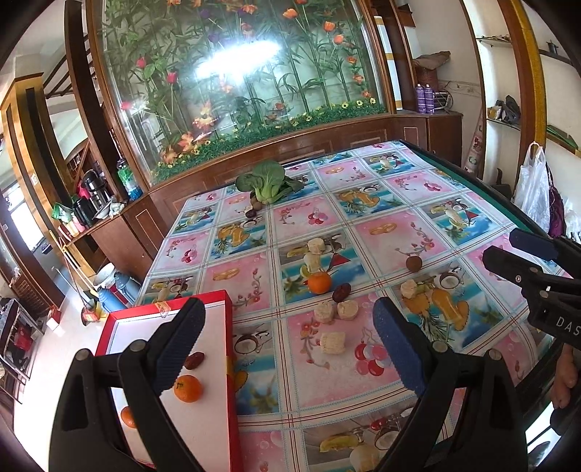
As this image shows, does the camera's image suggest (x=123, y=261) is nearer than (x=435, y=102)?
No

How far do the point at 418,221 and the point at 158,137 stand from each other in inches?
57.51

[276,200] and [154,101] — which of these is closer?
[276,200]

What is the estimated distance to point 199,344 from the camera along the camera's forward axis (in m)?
0.262

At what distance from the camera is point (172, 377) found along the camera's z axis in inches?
2.63

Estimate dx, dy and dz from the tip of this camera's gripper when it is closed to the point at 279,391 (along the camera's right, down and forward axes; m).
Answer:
(-0.009, 0.127, 0.067)

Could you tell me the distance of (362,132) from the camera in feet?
4.131

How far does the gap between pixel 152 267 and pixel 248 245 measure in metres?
0.237

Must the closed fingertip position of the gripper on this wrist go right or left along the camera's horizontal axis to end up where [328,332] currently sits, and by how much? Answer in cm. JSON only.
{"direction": "right", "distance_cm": 4.7}

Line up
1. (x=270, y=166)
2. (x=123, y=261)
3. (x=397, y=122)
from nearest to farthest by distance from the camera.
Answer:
(x=270, y=166) < (x=397, y=122) < (x=123, y=261)

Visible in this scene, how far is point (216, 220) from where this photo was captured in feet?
1.796

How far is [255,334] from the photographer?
0.266m

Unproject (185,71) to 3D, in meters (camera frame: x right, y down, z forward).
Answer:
(-0.612, -1.001, 0.944)

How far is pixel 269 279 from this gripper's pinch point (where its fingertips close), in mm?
211

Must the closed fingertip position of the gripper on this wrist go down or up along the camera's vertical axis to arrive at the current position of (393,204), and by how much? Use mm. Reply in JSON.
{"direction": "up", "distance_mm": 103}

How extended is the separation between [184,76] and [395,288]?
146.4cm

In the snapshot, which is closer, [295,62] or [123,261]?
[295,62]

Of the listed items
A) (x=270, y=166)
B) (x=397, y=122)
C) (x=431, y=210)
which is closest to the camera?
(x=431, y=210)

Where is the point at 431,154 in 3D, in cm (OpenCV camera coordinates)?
(42.4, -25.1, 52.6)

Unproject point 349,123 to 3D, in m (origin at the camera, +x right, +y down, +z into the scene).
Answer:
(0.382, -0.716, 1.214)

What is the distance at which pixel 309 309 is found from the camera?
277mm

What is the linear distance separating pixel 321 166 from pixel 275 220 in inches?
10.09

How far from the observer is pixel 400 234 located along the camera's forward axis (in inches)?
13.20

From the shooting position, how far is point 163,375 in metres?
0.061

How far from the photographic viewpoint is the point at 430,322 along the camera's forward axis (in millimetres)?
207

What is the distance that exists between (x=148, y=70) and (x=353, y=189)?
1.421 meters

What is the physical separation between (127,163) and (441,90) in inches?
89.73
